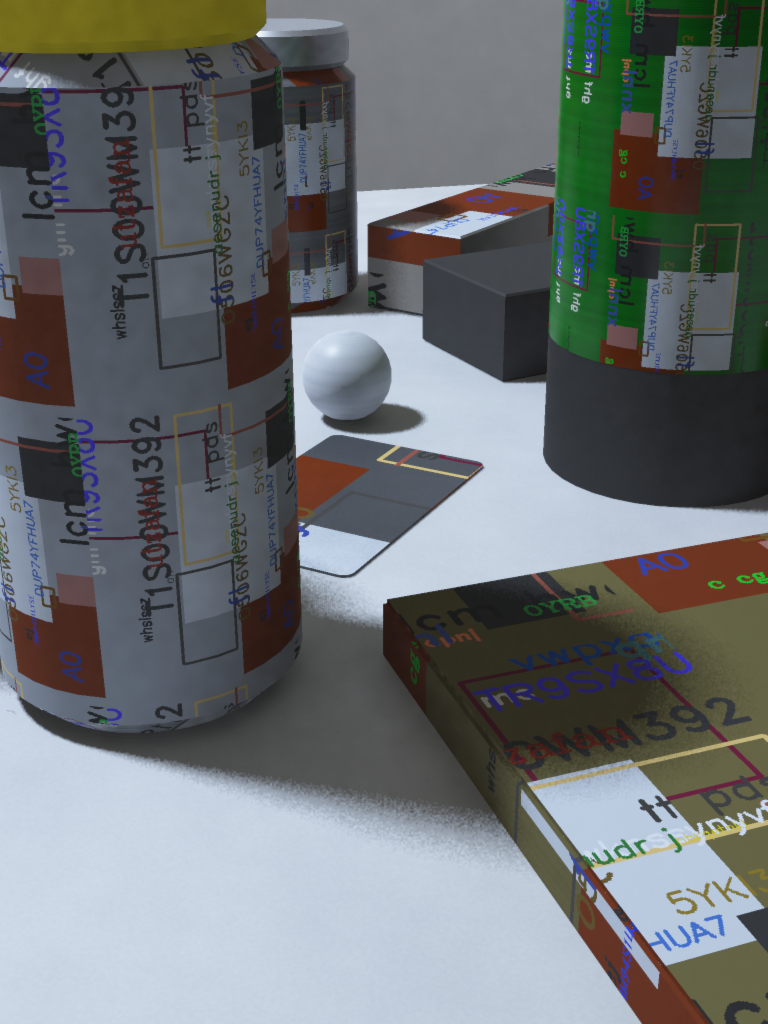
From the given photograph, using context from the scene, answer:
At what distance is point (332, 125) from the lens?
0.543m

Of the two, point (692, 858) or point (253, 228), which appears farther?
point (253, 228)

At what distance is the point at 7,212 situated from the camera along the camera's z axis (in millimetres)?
240

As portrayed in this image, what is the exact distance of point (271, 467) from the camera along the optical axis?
0.277 m

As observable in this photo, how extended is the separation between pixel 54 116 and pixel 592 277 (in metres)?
0.186

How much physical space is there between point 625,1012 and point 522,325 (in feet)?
1.001

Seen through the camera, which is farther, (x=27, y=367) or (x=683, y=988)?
(x=27, y=367)

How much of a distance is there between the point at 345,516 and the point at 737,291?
0.403 ft

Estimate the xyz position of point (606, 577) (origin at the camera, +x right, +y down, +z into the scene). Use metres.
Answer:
(0.052, 0.015, 0.321)

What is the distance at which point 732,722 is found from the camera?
266mm

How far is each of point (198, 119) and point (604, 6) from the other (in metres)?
0.155

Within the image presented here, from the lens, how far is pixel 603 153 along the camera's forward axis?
1.192 feet

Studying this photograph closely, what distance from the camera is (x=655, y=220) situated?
0.361 metres

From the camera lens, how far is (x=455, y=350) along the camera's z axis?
51.5cm

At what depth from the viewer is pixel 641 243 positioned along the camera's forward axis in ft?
1.197

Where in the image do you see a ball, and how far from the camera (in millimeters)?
[346, 375], 438 millimeters

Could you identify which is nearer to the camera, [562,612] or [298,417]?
[562,612]

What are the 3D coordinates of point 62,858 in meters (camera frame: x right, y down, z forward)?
(-0.059, 0.064, 0.252)
